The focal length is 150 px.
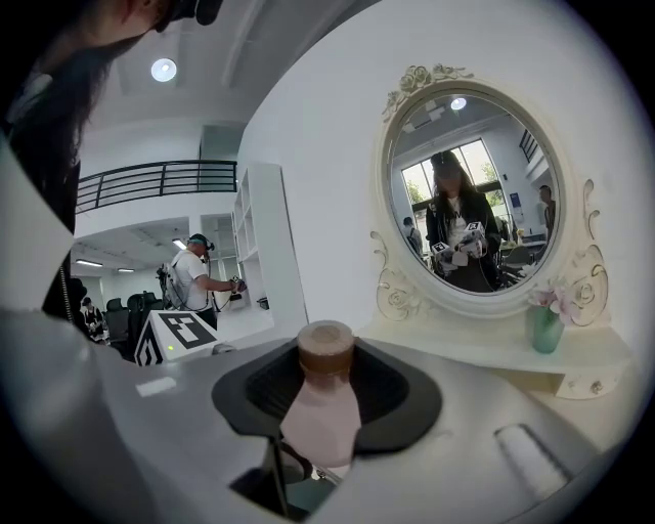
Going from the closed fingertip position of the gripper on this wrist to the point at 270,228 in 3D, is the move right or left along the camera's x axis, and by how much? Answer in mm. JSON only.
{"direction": "left", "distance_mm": 369}

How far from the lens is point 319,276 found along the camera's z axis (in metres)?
0.846

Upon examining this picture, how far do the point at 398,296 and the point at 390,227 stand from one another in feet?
0.683

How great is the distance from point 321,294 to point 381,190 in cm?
61.7

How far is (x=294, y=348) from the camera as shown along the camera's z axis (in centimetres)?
9.1

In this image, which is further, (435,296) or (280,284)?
(280,284)

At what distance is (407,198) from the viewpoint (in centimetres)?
41.7

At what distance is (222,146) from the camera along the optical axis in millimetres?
2731

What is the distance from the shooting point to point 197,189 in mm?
2470

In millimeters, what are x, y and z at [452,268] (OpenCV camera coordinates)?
(339, 23, 353)

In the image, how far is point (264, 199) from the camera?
96.6cm

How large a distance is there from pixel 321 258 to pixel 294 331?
0.566m

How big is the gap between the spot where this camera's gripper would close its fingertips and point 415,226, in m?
0.434

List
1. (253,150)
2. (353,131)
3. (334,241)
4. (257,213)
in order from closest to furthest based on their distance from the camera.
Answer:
(353,131)
(334,241)
(257,213)
(253,150)

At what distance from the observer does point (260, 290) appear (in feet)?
4.904

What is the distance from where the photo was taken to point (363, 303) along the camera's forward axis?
1.974 ft

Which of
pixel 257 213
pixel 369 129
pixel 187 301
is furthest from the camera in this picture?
pixel 187 301

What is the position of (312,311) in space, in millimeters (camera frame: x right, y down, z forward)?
(-101, 338, 987)

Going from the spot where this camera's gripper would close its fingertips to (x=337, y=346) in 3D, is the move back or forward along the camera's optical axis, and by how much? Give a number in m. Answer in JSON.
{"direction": "back", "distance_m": 0.019}

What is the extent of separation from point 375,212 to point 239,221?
56.14 inches

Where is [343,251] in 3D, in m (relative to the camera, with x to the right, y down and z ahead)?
(0.066, -0.039, 0.659)

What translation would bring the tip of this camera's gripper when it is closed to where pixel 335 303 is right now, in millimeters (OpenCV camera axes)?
(43, 165, 659)

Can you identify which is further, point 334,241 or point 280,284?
point 280,284

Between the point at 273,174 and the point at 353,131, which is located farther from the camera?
the point at 273,174

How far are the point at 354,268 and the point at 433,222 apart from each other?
1.100 feet

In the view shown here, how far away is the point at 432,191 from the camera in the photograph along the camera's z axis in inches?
14.60

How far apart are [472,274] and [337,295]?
1.820 ft
